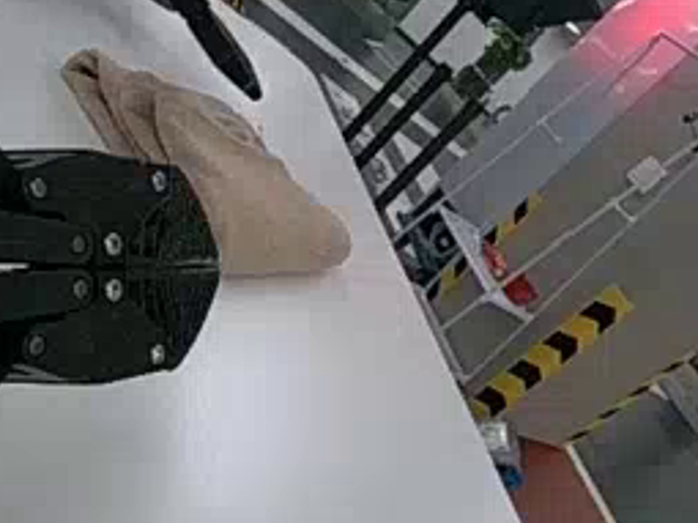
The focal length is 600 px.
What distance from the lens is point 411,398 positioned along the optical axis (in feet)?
1.707

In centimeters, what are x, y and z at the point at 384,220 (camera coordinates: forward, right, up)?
(326.7, 20.4, 22.5)

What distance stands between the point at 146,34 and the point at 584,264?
1974 mm

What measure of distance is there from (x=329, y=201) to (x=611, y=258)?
1.810m

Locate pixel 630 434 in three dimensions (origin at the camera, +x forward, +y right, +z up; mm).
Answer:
(4024, 2012, -1233)

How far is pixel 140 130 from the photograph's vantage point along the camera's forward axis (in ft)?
1.489

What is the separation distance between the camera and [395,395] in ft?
1.655

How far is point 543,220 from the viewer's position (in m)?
2.527

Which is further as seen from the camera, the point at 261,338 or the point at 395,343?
the point at 395,343

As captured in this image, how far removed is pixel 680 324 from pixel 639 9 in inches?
57.85

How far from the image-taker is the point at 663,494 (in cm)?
359.4

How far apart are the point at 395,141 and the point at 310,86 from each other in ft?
13.817

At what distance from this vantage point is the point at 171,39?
725 millimetres

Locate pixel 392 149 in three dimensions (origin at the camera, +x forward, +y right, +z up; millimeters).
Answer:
(4839, 369, 914)

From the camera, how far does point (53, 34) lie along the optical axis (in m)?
0.541

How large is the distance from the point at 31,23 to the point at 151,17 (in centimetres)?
21.9

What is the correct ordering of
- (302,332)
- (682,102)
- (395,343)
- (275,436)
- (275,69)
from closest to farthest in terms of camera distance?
(275,436)
(302,332)
(395,343)
(275,69)
(682,102)

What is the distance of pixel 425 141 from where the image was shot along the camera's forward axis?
20.532 feet

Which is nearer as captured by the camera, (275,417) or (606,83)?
(275,417)

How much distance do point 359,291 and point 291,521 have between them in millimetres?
286

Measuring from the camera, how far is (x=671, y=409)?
575.9cm

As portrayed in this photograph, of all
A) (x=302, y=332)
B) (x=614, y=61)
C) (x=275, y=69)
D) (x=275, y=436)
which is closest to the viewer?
(x=275, y=436)
